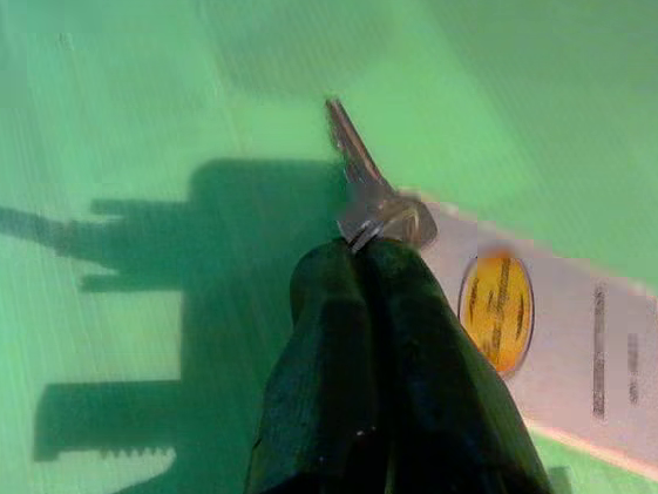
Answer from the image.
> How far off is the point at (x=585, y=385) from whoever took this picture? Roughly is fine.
114 mm.
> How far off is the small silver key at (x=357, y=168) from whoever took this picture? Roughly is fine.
123 mm.
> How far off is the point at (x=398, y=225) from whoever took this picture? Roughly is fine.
115 mm.
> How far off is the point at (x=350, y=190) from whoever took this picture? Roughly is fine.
120 mm.
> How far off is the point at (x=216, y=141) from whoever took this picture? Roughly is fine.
121 mm.
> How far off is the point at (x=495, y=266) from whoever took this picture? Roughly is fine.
119 mm.
